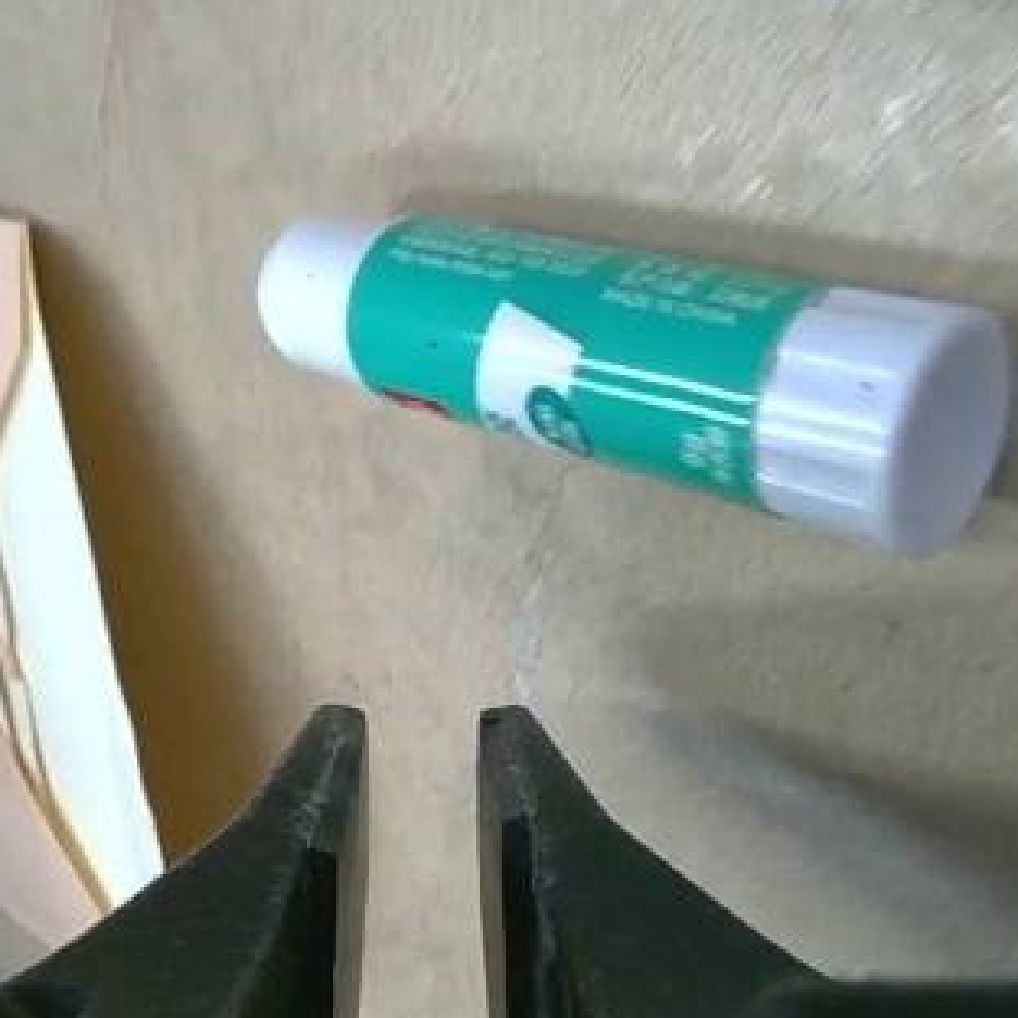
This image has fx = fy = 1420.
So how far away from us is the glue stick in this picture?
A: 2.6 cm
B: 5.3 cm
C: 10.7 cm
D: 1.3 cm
C
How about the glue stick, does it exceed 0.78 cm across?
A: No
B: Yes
B
